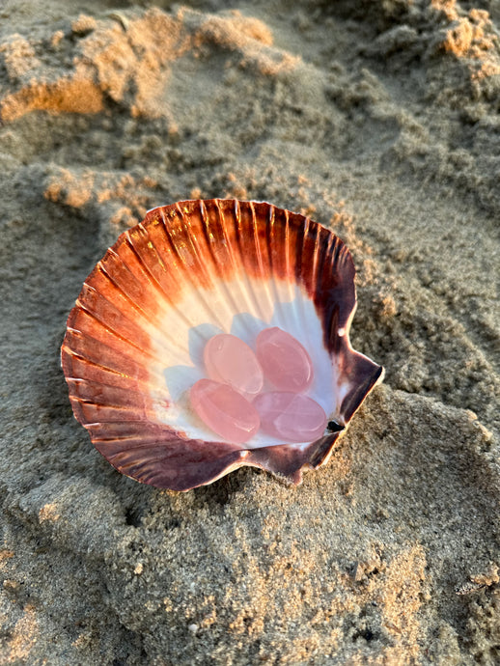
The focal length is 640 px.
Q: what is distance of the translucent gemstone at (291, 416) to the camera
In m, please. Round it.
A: 0.22
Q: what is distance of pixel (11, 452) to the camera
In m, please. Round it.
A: 0.23
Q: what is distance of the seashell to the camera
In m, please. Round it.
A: 0.25
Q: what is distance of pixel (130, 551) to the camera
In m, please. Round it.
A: 0.20
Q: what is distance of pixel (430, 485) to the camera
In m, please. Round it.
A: 0.22
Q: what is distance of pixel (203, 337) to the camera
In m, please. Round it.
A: 0.25
